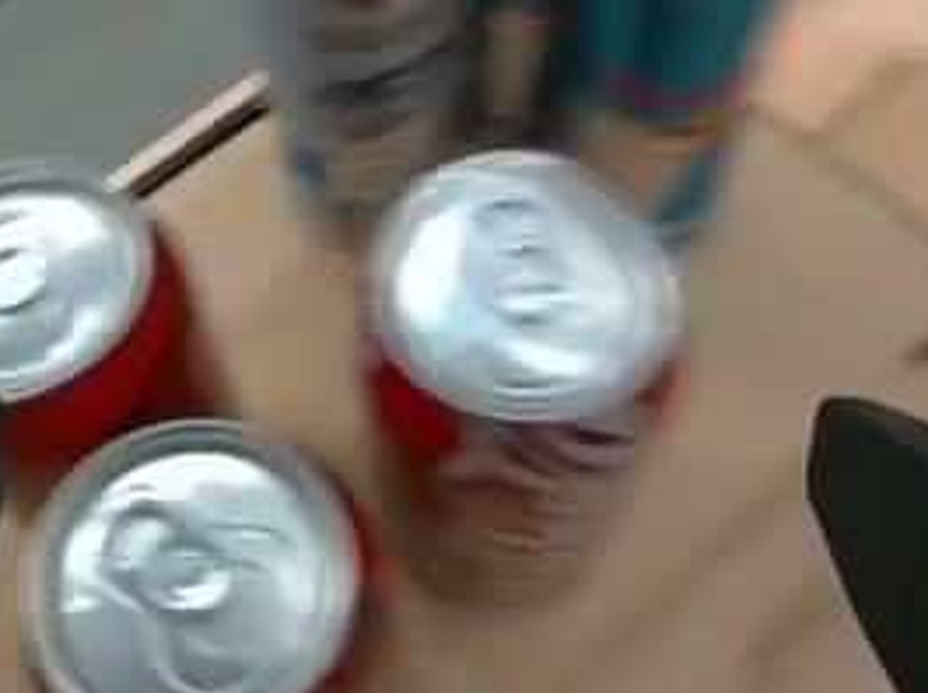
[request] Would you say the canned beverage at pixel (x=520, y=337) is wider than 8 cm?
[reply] No
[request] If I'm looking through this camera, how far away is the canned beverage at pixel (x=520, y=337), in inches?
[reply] That's 7.8 in.
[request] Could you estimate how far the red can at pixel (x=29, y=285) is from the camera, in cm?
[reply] It's 21.7 cm away.
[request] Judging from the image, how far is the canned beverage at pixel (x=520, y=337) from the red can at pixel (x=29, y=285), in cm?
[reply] Just about 9.2 cm.
